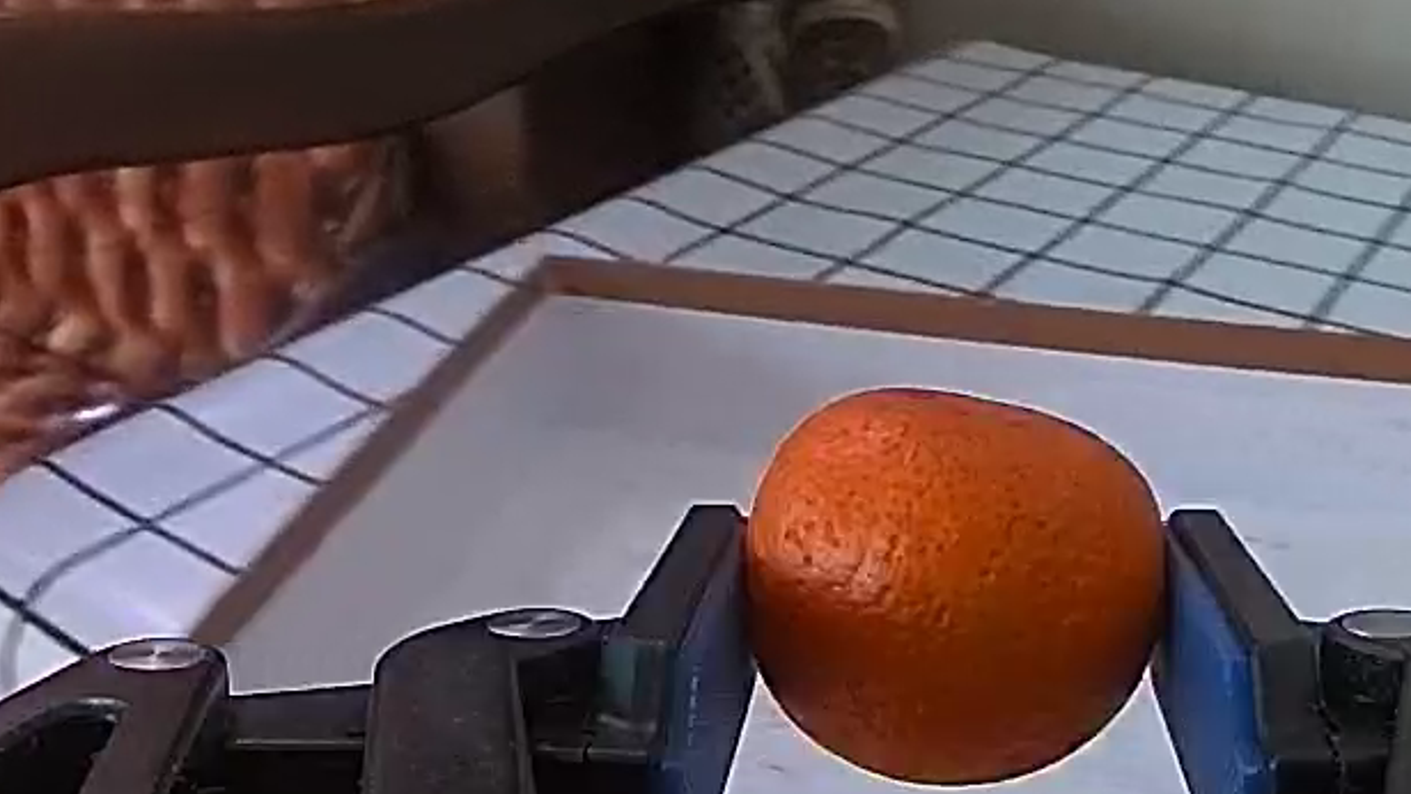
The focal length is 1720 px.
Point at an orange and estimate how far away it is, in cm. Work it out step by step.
Pixel: (953, 565)
Edge pixels: (923, 780), (981, 399)
Size in pixels = √((981 - 923)² + (780 - 399)²) = 385 px
Actual size ≈ 3.2 cm
Distance from the camera = focal length · actual size / size in pixels = 1720 · 3.2 / 385 = 14.3 cm
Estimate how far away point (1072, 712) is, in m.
0.132
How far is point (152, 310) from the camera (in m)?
0.777
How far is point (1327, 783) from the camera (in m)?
0.099
